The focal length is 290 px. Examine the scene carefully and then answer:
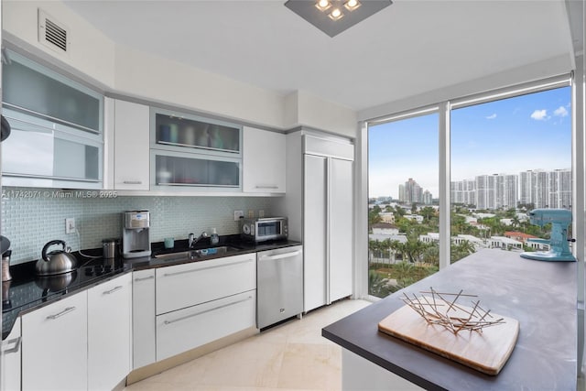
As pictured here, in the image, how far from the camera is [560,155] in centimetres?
234

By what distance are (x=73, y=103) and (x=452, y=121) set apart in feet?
10.6

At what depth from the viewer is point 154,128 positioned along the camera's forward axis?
233 cm

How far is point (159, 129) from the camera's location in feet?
7.76

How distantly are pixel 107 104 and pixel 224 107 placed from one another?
0.93 metres

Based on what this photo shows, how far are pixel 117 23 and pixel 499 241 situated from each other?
352 centimetres

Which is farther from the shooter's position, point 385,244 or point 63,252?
point 385,244

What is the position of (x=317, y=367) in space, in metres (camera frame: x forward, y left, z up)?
(2.27, -0.19, -1.37)

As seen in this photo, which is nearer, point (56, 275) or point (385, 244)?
point (56, 275)

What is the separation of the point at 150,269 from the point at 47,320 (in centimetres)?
68

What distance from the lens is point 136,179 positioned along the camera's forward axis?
223cm

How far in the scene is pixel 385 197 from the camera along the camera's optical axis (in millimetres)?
3488

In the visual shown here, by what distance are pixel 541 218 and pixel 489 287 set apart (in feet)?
3.07

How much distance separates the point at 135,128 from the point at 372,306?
2.11 metres

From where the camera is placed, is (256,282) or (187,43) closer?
(187,43)

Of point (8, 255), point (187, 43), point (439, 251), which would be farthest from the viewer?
point (439, 251)

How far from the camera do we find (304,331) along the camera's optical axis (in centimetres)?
284

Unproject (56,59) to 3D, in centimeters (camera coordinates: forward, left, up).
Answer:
(165, 137, 79)

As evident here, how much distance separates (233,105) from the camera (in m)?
2.72

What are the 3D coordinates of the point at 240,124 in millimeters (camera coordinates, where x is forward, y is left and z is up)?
(2857, 527, 705)

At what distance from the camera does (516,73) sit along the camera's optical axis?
246 centimetres

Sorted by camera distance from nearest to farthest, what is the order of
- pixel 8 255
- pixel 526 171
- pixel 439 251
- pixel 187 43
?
pixel 8 255 → pixel 187 43 → pixel 526 171 → pixel 439 251

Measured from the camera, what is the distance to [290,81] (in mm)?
2742
